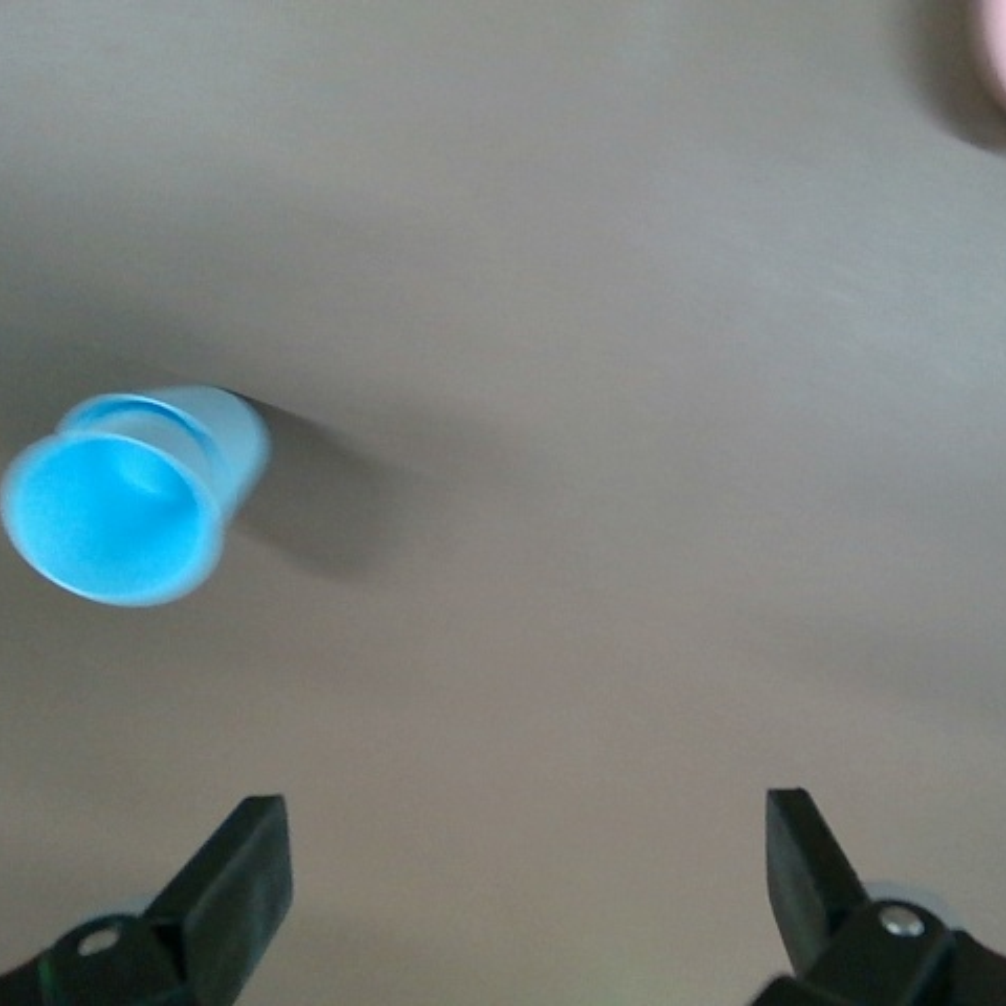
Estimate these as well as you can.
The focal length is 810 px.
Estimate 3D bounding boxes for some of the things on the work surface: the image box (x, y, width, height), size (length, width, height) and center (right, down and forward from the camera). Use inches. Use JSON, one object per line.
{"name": "blue plastic cup", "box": [0, 386, 268, 220], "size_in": [3.3, 2.9, 5.2], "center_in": [-6.1, -0.6, 15.9]}

